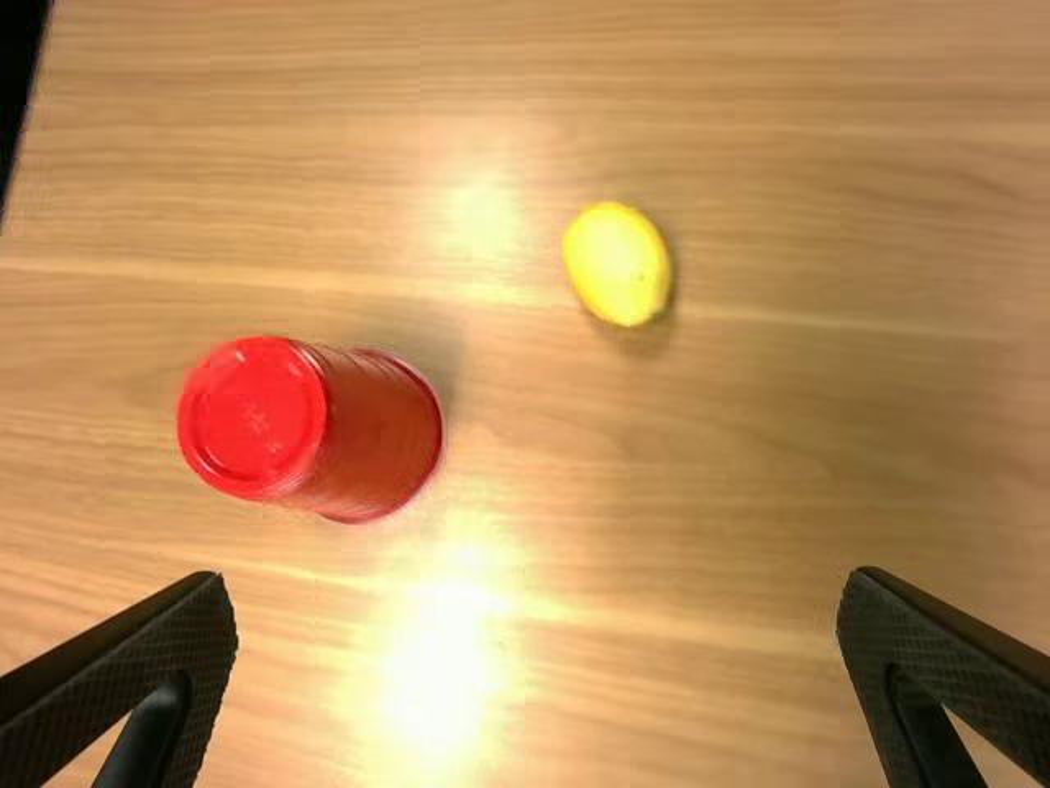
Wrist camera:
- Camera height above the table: 34.0 cm
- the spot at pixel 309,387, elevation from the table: 11.1 cm
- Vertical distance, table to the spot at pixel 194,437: 11.2 cm
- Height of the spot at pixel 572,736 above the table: 0.0 cm
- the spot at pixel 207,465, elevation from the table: 11.2 cm
